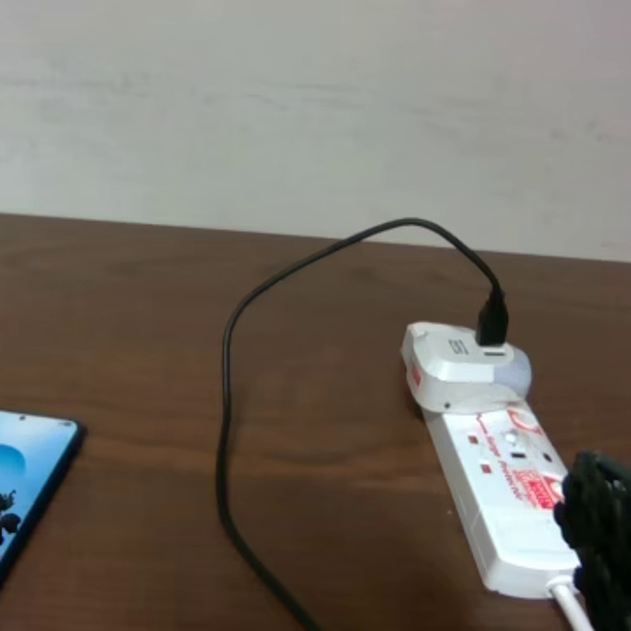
Distance, please: fingertips to the phone. Answer: Approx. 265 mm
